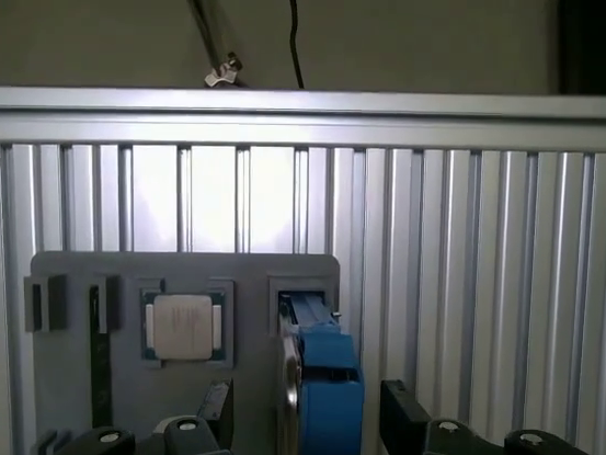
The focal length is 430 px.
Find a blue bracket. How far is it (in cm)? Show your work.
Position in the image: (333, 380)
Edge pixels: (303, 377), (361, 373)
Size in pixels = √((361 − 303)² + (377 − 373)²) = 58 px
Actual size ≈ 1.9 cm
Distance from the camera = focal length × actual size / size in pixels = 430 × 1.9 / 58 = 14.1 cm
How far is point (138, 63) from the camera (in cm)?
101.1
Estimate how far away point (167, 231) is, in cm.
29.2
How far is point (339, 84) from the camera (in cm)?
102.4
